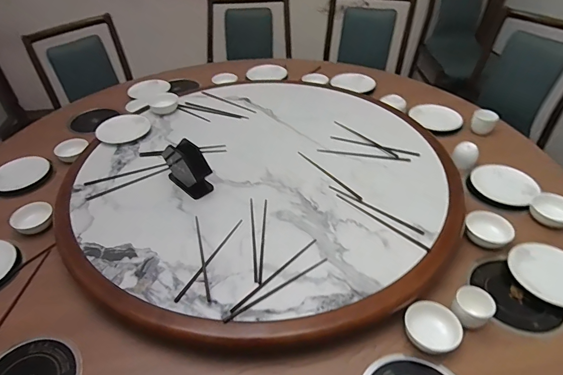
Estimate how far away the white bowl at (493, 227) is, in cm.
102.1
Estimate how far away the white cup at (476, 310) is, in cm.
82.5
